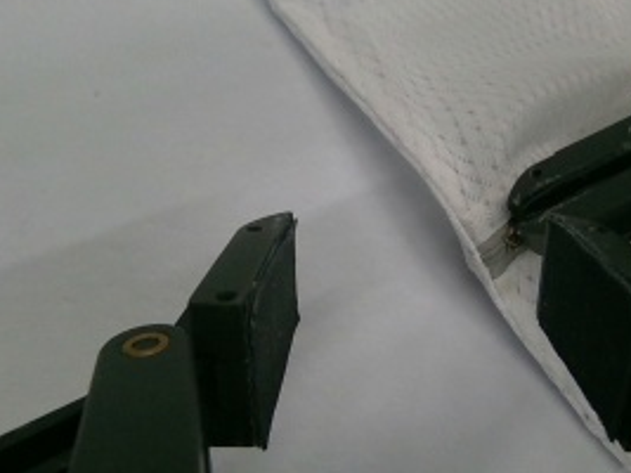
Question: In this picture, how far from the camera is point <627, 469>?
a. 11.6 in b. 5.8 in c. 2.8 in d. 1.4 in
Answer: b.

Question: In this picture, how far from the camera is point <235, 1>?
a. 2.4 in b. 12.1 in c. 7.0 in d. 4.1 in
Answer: c.

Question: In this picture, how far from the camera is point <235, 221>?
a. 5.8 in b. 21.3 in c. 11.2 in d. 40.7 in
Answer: a.

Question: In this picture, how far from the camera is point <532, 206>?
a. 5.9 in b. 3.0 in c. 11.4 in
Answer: a.

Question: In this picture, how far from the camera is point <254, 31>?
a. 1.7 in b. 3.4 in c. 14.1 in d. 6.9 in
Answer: d.

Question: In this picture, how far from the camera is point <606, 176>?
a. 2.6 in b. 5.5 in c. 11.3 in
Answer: b.

